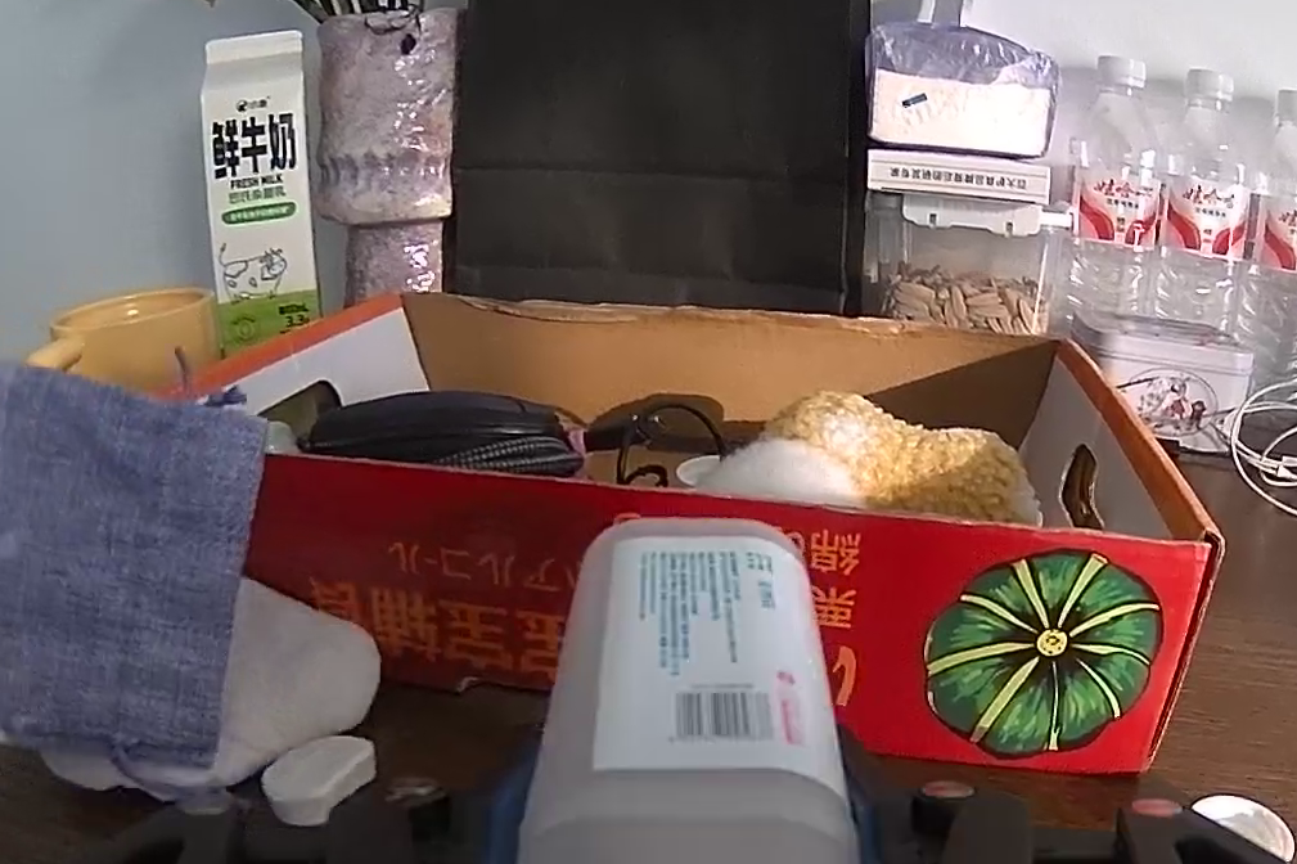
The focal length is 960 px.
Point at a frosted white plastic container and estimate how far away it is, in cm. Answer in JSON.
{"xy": [689, 842], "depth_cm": 9.1}
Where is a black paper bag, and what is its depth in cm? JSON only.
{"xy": [661, 76], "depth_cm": 53.0}
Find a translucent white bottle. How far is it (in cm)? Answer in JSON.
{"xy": [1203, 239], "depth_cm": 51.8}
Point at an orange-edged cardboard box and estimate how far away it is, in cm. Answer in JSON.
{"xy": [974, 639], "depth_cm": 22.2}
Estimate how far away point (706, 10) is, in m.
0.507
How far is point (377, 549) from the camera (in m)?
0.247
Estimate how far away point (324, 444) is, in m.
0.298
